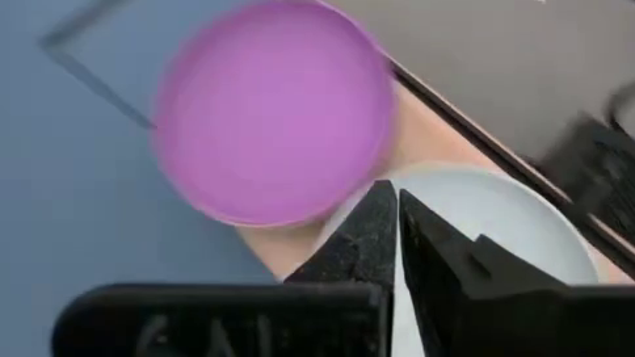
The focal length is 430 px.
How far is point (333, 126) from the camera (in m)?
0.348
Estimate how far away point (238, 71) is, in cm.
37.6
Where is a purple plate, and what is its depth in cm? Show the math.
Position in the image: (274, 113)
Endpoints: (176, 186), (373, 42)
Size in the image = sqrt((373 - 176)^2 + (186 - 42)^2) = 244 px
Real size: about 18.9 cm
Distance from the camera = focal length * real size / size in the image = 430 * 18.9 / 244 = 33.3 cm
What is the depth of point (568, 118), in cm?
127.8
